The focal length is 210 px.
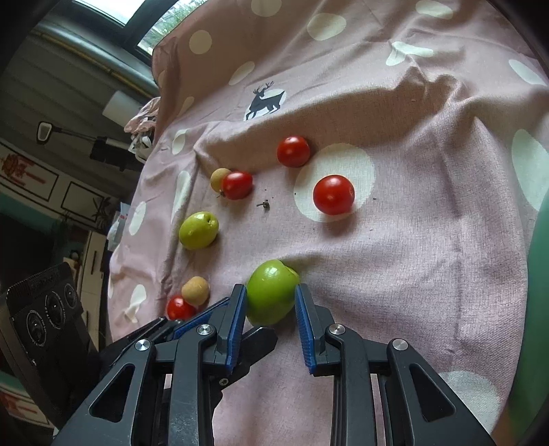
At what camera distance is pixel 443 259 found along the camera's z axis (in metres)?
0.088

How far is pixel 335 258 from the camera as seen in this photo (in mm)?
135

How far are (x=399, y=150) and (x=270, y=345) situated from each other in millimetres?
157

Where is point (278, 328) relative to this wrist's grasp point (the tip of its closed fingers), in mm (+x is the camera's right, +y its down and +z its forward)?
(2, 30, 10)

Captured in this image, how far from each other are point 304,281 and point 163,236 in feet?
0.668

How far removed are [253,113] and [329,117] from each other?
14.1cm

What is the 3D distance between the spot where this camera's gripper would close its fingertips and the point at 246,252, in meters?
0.061

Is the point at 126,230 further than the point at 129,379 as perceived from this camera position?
Yes

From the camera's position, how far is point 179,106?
465 millimetres

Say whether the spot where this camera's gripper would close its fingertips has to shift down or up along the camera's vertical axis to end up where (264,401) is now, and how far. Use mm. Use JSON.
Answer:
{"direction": "down", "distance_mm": 85}

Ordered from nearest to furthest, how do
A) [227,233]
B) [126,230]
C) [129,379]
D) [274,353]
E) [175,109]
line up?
1. [129,379]
2. [274,353]
3. [227,233]
4. [126,230]
5. [175,109]

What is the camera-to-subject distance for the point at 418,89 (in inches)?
3.92

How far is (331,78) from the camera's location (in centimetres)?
19.2

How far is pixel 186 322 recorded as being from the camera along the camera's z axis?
128 mm

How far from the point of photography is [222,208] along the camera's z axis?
0.220 m

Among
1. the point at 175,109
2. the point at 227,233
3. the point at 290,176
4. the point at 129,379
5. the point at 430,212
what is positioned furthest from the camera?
the point at 175,109

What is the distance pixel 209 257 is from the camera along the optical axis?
0.205 metres

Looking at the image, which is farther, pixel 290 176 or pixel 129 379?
pixel 290 176

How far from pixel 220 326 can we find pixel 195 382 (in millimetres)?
33

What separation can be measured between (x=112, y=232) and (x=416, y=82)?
1.120 metres

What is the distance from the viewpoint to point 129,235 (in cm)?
35.9

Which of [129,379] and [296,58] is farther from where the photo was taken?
[296,58]

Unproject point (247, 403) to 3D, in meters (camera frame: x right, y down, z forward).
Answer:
(-0.020, 0.129, 0.124)

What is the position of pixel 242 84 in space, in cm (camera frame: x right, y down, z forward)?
(-5.8, -27.5, 31.1)

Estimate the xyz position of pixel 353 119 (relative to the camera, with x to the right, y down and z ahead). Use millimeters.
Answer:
(64, -93, 143)

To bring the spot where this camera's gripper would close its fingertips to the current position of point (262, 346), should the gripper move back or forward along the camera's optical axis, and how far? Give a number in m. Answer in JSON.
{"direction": "back", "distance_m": 0.027}

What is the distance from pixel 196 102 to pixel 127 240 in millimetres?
355
